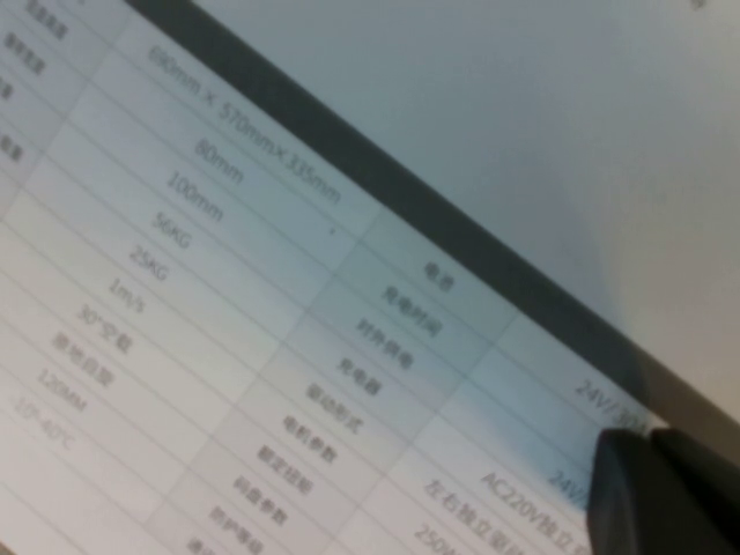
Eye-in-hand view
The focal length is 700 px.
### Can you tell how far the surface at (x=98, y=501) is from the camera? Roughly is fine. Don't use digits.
Fourteen centimetres

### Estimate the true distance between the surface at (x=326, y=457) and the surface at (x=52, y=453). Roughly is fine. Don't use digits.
Six centimetres

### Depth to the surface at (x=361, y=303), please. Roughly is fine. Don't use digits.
Thirteen centimetres

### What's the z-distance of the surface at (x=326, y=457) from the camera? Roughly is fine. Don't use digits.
Thirteen centimetres

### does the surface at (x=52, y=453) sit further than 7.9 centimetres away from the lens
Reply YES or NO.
YES

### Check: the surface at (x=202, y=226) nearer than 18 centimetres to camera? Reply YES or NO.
YES

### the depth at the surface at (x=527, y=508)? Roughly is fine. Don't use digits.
Thirteen centimetres

